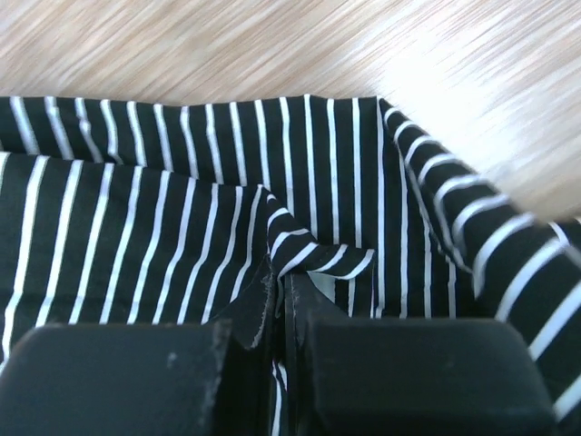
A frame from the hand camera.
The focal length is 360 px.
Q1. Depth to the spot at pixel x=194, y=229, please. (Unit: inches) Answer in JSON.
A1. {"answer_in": 5.7}

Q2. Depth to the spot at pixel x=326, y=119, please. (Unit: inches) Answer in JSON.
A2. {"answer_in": 5.3}

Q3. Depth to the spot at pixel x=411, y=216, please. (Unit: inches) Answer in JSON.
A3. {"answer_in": 5.6}

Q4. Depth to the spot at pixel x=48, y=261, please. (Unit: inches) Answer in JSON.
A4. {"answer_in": 5.6}

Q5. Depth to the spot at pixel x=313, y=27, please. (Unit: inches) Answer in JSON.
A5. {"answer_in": 5.2}

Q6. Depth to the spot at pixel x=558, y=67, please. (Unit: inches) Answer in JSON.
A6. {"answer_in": 5.3}

